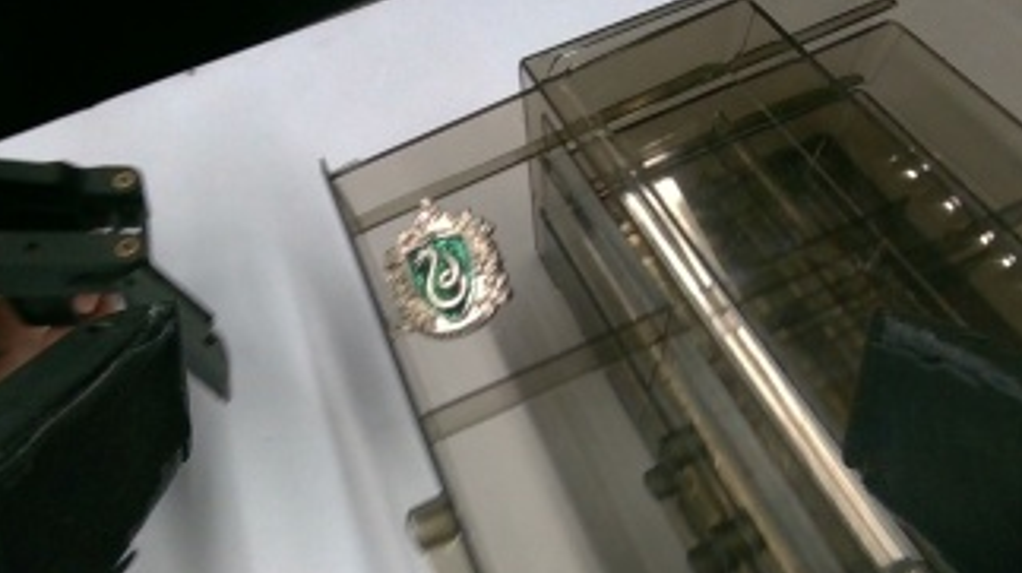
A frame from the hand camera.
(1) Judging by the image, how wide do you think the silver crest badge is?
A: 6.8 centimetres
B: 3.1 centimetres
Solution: B
